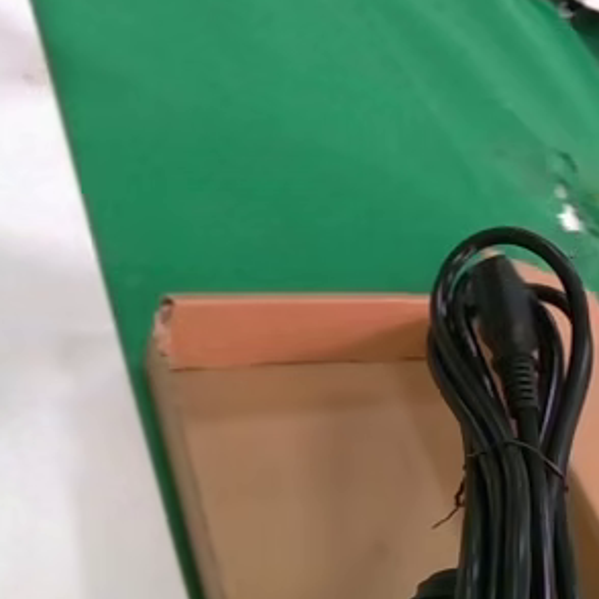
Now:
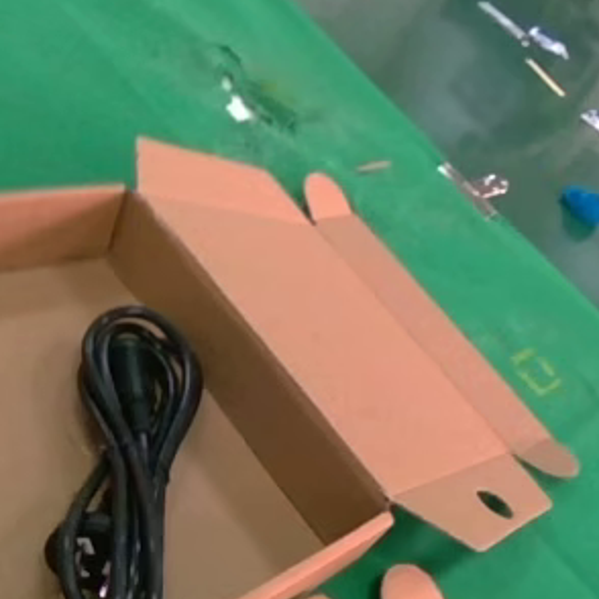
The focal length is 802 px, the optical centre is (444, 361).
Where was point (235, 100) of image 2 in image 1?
[567, 210]
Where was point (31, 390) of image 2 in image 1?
[354, 488]
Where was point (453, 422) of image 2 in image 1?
out of view
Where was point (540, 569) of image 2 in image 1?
out of view
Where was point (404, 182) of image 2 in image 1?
out of view
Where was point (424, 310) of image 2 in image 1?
out of view
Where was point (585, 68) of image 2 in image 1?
out of view
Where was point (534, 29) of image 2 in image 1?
out of view
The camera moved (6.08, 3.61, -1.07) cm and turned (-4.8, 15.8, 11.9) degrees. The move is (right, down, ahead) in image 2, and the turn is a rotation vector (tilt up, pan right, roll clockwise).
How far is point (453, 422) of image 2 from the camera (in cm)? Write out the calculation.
Same point in image 1: out of view, so can't triangulate
Depth ≈ 51.4 cm
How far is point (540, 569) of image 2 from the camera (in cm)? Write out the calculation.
Same point in image 1: out of view, so can't triangulate
Depth ≈ 48.7 cm
